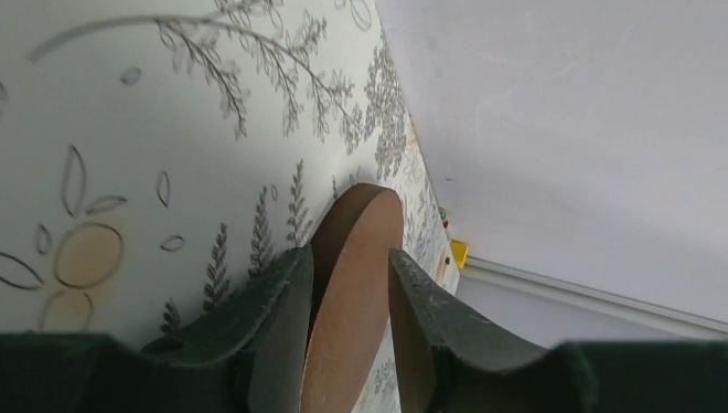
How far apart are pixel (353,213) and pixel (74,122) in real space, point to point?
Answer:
10.6 cm
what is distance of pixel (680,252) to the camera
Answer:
39.9 cm
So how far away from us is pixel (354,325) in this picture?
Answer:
18.7 cm
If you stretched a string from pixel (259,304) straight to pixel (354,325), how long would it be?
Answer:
9.8 cm
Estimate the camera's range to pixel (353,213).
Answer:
16.4 cm
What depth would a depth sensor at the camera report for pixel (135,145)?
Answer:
7.8 cm
